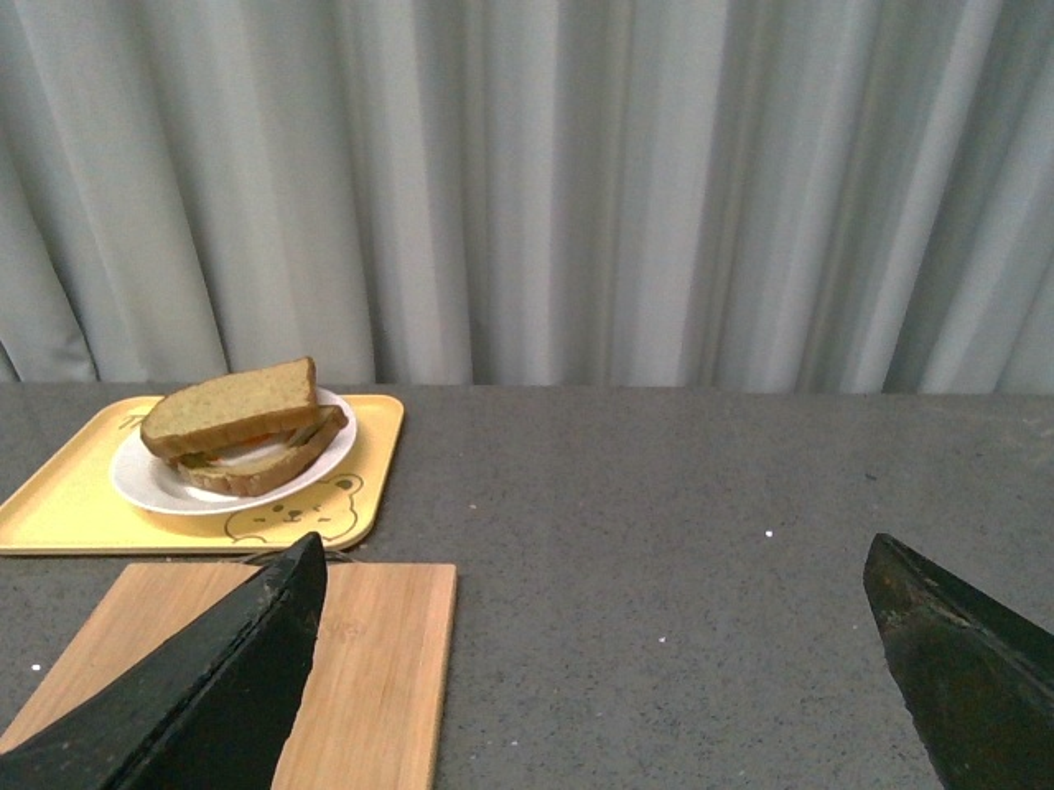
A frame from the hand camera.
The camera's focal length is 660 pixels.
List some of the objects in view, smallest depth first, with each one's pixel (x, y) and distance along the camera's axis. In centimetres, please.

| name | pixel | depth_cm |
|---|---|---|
| wooden cutting board | [369, 713] | 36.5 |
| sandwich | [251, 433] | 53.6 |
| yellow tray | [69, 506] | 55.4 |
| white plate | [139, 476] | 55.4 |
| gray curtain | [730, 195] | 66.1 |

